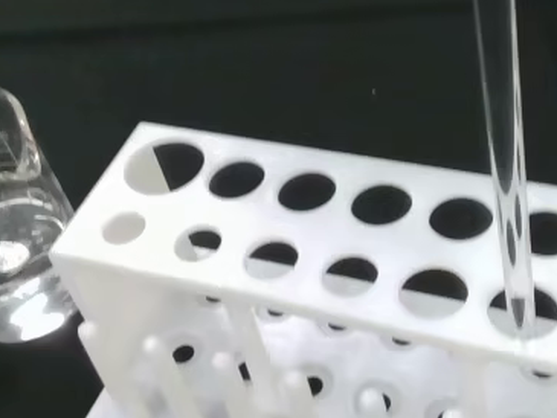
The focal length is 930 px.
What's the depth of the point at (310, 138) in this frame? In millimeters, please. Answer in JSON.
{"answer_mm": 488}
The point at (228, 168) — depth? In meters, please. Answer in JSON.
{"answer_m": 0.367}
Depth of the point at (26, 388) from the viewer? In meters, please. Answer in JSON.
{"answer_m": 0.413}
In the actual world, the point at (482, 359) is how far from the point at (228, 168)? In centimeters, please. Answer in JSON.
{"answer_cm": 12.9}
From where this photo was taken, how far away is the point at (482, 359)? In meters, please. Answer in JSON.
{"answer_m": 0.290}
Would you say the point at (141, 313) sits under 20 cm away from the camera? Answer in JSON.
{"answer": false}
